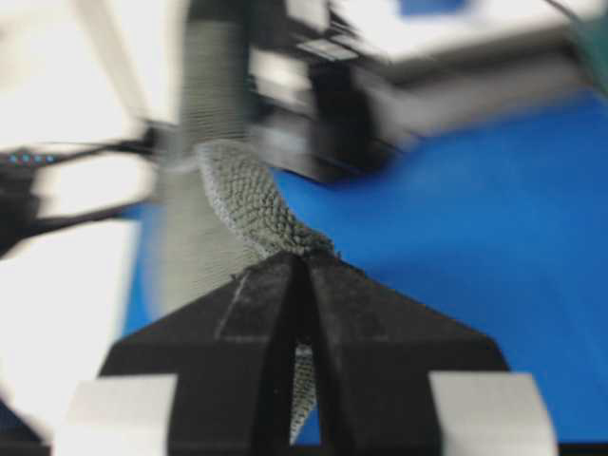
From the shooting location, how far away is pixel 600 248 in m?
0.700

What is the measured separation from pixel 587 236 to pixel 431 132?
10.81 inches

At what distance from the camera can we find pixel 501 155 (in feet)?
2.744

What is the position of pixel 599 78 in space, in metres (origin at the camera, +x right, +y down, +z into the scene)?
(0.439, -0.232, 0.903)

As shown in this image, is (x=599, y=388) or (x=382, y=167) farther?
(x=382, y=167)

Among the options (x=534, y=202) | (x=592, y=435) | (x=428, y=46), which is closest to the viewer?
(x=592, y=435)

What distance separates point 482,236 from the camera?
74.8 cm

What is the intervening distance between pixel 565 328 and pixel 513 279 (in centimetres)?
8.0

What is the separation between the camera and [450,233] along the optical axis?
0.761 m

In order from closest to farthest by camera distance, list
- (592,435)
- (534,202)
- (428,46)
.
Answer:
(592,435), (534,202), (428,46)

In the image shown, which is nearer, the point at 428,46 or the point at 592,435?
the point at 592,435

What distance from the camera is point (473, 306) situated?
2.233 feet

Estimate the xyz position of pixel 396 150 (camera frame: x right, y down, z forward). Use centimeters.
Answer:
(13.8, -12.3, 88.3)

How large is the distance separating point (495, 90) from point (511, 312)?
410mm

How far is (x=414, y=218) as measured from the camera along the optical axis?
788mm

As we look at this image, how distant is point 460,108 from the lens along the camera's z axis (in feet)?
3.021

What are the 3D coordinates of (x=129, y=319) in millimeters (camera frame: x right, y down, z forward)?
(-213, 103, 770)

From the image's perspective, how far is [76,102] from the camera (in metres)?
1.176

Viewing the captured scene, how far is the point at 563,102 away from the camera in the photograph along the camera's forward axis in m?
0.884

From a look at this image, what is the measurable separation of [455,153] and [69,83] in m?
0.794

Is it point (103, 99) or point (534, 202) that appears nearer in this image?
point (534, 202)

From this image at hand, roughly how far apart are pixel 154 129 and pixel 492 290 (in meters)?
0.614

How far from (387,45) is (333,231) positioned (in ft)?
1.458
